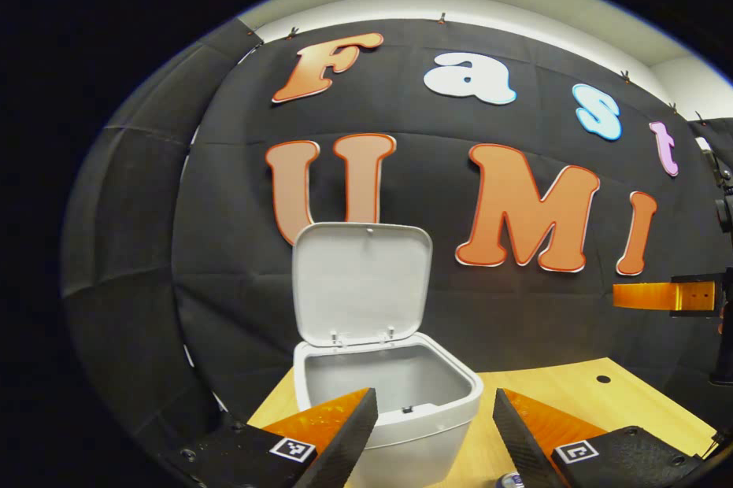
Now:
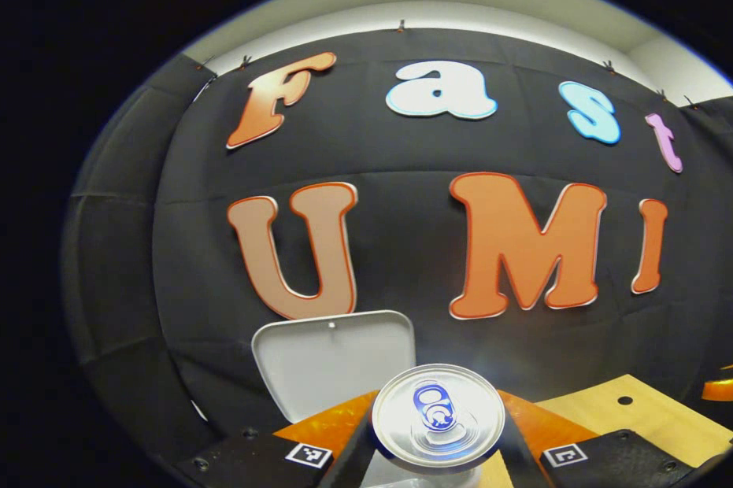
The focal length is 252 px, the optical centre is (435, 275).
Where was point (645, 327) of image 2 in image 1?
[627, 309]
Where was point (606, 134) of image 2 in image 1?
[608, 131]
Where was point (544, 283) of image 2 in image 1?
[538, 244]
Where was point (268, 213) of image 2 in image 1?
[310, 154]
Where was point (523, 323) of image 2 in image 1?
[517, 279]
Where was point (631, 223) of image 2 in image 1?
[621, 209]
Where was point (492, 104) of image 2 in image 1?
[512, 94]
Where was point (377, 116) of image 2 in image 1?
[414, 90]
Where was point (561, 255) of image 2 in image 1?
[555, 222]
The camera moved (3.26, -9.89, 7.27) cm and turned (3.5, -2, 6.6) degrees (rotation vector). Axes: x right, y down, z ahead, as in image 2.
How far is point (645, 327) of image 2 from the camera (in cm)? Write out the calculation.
In image 1: (627, 309)
Lens distortion: too large to triangulate
Depth by eye: about 61.5 cm
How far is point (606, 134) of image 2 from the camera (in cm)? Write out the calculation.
In image 1: (608, 131)
Lens distortion: too large to triangulate
Depth by eye: about 44.8 cm
